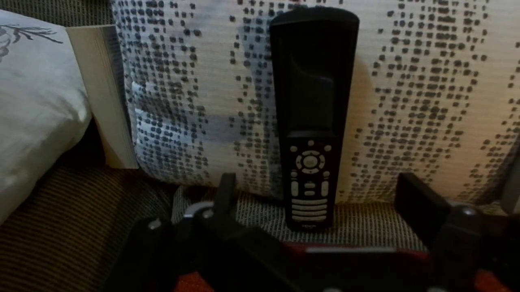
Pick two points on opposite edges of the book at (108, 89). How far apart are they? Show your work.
Physical size: about 16.6 cm
Opposite edges: (90, 26), (132, 168)
Size in pixels = sqrt((132 - 90)^2 + (168 - 26)^2) = 148 px
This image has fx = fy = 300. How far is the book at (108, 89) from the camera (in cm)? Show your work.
Distance from the camera = focal length * physical size / size in pixels = 300 * 16.6 / 148 = 33.6 cm
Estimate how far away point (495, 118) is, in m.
0.264
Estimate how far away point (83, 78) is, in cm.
33.1
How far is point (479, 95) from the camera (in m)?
0.254
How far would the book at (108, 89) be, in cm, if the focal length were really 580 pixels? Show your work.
Distance from the camera = focal length * physical size / size in pixels = 580 * 16.6 / 148 = 65.1 cm
